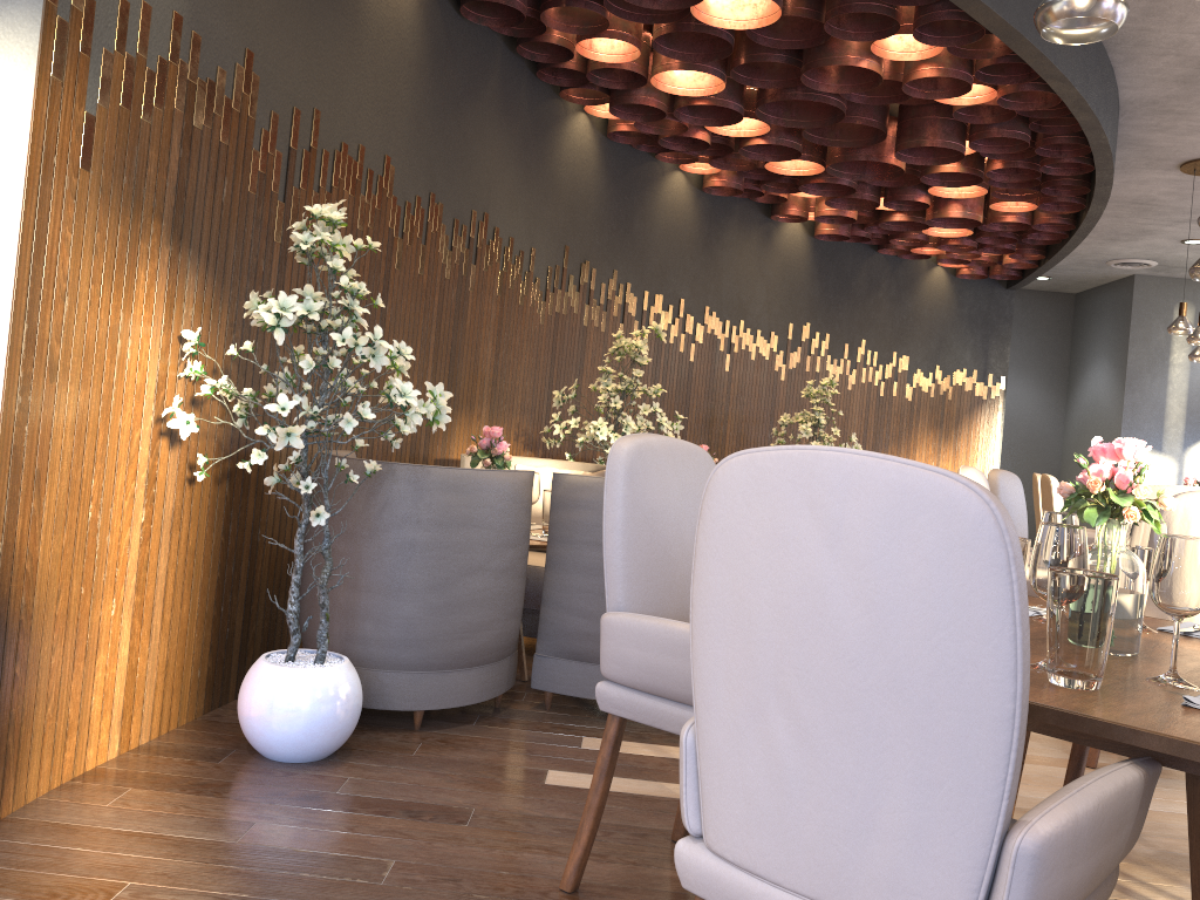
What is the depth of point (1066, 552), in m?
1.686
